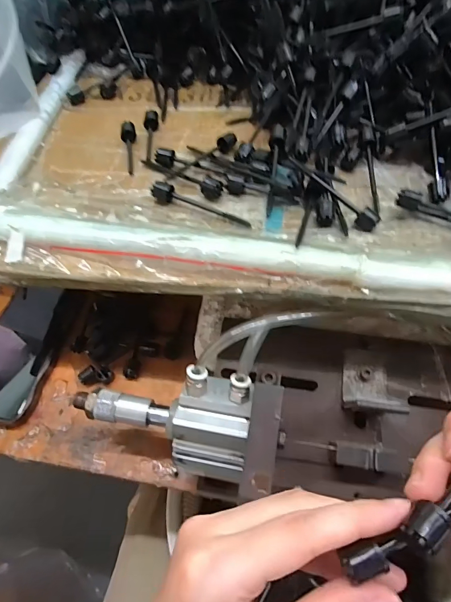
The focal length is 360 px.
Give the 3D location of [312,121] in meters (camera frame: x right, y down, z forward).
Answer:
(0.076, -0.156, 0.315)

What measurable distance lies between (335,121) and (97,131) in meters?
0.232

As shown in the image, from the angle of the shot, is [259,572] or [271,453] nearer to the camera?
[259,572]

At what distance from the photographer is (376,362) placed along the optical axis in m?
0.306

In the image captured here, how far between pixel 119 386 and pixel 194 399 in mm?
138

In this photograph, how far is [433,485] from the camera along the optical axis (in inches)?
5.95

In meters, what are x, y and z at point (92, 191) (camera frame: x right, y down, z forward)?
(-0.115, -0.095, 0.315)

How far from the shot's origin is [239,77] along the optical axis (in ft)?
1.278

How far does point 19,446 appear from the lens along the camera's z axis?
1.091ft

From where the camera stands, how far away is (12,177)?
1.030 feet

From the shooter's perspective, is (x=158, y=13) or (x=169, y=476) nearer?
(x=169, y=476)

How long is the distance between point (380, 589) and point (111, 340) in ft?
0.988

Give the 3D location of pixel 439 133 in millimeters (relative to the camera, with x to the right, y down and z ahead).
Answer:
(174, -136, 295)

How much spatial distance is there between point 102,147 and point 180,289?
190mm

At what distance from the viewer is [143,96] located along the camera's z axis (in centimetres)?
39.9

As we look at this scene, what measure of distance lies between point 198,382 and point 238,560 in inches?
4.87

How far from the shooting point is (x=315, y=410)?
30.4 cm

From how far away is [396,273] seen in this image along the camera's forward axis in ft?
0.775

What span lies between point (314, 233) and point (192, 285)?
0.101 m

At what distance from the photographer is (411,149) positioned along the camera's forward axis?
322 mm

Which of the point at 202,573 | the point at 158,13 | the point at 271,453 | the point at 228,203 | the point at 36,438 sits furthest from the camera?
the point at 158,13

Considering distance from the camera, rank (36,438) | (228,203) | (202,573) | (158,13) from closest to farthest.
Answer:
(202,573)
(228,203)
(36,438)
(158,13)

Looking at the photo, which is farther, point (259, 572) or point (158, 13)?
point (158, 13)
